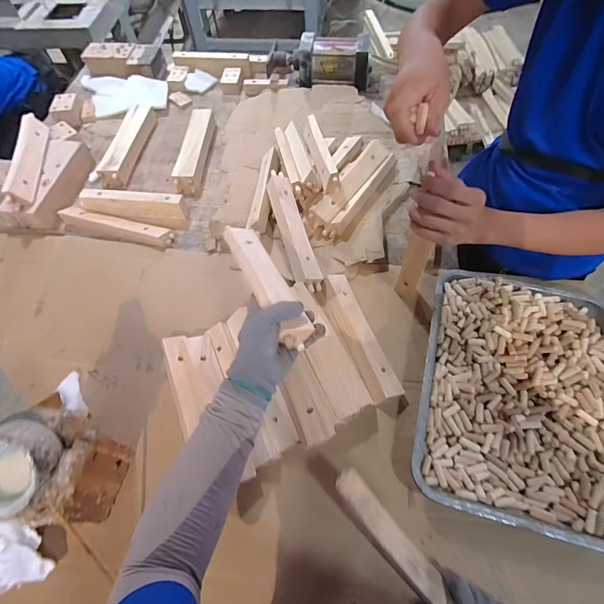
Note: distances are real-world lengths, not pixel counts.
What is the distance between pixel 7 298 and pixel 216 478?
24.26 inches

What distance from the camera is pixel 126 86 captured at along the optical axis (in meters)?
0.981

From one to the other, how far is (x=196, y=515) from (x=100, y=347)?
425 millimetres

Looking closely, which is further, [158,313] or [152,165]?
[152,165]

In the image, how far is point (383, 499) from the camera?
0.483 meters

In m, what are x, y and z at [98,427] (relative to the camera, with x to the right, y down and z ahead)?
(-0.313, 0.196, 0.549)

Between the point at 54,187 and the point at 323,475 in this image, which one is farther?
the point at 54,187

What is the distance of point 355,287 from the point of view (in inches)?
26.67

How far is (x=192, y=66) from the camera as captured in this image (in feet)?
3.513

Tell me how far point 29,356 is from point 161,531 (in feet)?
1.567

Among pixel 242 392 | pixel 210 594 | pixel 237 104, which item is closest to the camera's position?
pixel 242 392

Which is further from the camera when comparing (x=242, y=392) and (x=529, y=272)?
(x=529, y=272)

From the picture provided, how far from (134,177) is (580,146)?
877 mm

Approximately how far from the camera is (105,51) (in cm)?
104.2

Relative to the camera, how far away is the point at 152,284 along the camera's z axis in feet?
2.296

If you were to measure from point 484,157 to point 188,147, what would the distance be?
2.112 feet

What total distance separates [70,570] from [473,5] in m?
0.980

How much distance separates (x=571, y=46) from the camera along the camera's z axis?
51.0 centimetres

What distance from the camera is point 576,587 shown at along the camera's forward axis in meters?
0.413

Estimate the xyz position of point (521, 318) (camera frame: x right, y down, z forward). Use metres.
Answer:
(0.361, 0.030, 0.573)

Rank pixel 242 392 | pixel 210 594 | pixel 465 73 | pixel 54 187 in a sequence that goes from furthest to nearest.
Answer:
1. pixel 465 73
2. pixel 54 187
3. pixel 210 594
4. pixel 242 392

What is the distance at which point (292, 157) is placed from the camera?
0.794 m

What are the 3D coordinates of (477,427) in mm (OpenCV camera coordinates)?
(260, 187, 506)
